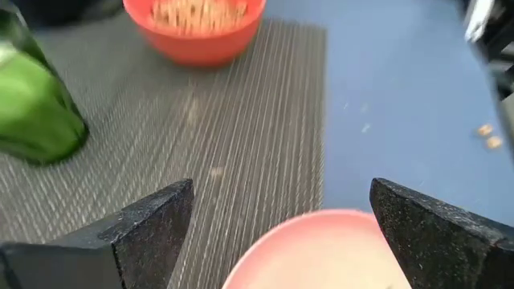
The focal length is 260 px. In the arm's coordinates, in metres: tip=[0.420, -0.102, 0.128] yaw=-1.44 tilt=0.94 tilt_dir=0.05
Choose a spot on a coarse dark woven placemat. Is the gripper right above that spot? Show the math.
Coarse dark woven placemat: at (220, 127)
Going straight down, the gripper lands at: (257, 249)
Offset right in the picture ≈ -0.038 m
Offset up in the picture ≈ 0.122 m
Picture right, in the arm's axes = (cos(yaw), sin(yaw)) = (cos(-1.44), sin(-1.44)) = (0.130, -0.991)
Picture up, in the arm's axes = (-sin(yaw), cos(yaw)) = (0.991, 0.130)
Move = offset right × picture right + offset up × picture up = -0.038 × (0.130, -0.991) + 0.122 × (0.991, 0.130) = (0.116, 0.054) m
Target = tip + move = (0.420, -0.102) + (0.116, 0.054) = (0.536, -0.048) m
Distance to move = √(0.116² + 0.054²) = 0.128 m
Lined up (within 0.02 m)? 0.128 ≥ 0.02, so no
